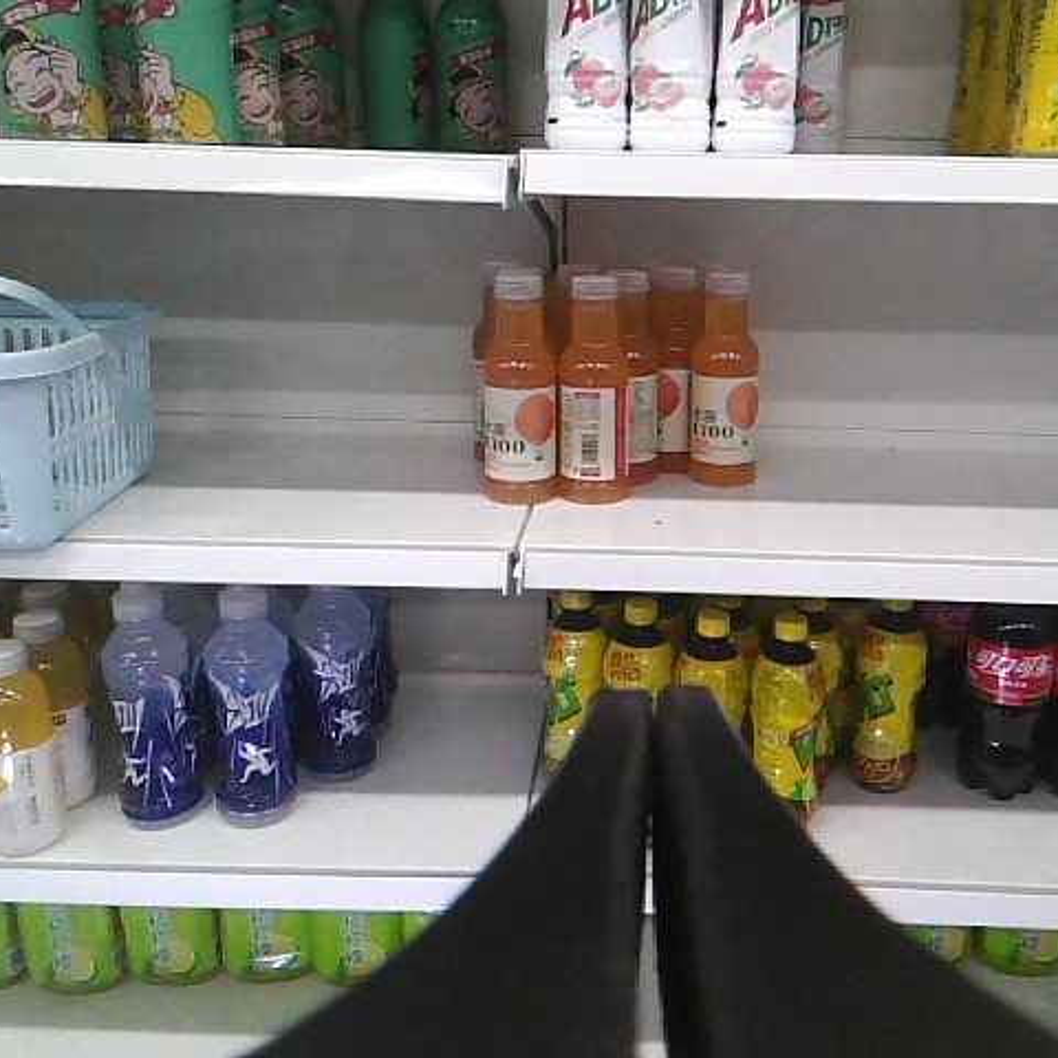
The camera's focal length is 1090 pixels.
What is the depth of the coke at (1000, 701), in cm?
98.0
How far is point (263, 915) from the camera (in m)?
1.122
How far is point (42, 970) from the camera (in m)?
1.128
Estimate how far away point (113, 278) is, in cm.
113.9
